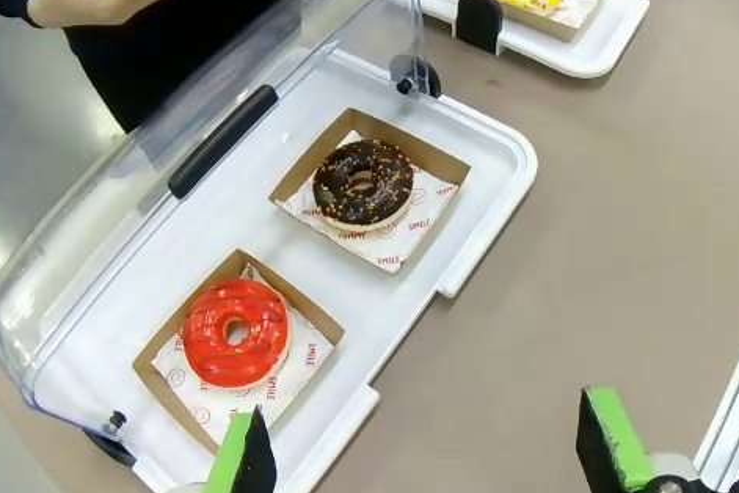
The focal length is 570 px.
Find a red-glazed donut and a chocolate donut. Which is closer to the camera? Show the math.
Red-glazed donut: pixel (228, 365), depth ≈ 43.6 cm
Chocolate donut: pixel (364, 182), depth ≈ 51.8 cm
Comparison: 43.6 < 51.8
Closer to the camera: red-glazed donut
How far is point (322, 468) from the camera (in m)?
0.408
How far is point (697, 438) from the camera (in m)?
0.424
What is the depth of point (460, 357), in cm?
47.1
